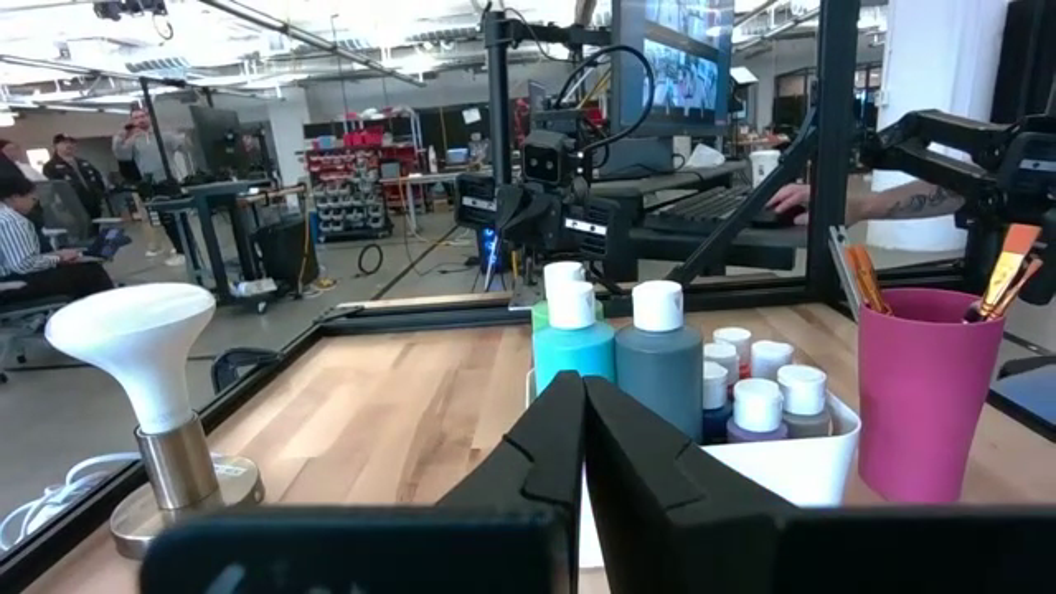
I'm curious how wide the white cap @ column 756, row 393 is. 25 mm
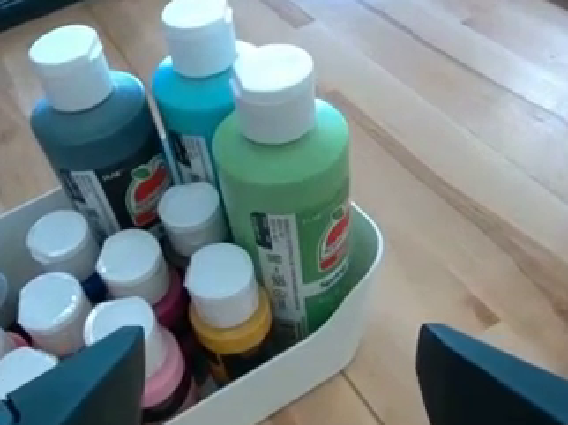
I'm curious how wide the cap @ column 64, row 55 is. 26 mm
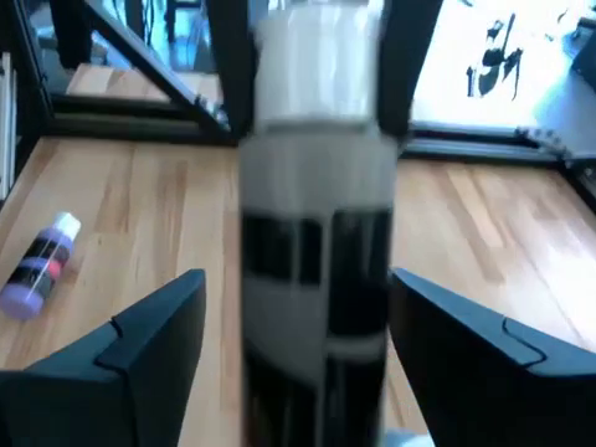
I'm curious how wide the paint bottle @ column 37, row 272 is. 32 mm
